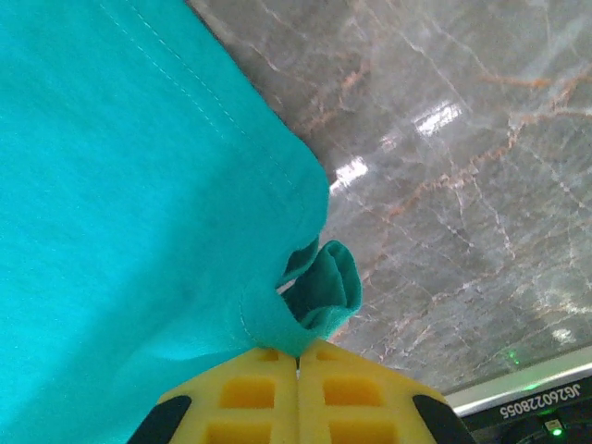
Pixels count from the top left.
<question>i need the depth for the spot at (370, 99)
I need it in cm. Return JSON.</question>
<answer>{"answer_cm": 11.4}</answer>
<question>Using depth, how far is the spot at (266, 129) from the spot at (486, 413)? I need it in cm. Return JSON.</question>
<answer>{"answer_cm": 22.2}</answer>
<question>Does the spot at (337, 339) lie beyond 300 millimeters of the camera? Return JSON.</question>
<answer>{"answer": false}</answer>
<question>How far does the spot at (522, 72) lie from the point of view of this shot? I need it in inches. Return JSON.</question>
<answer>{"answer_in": 4.3}</answer>
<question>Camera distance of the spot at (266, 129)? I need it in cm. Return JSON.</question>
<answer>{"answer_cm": 10.9}</answer>
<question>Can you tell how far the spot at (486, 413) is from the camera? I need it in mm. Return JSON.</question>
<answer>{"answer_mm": 220}</answer>
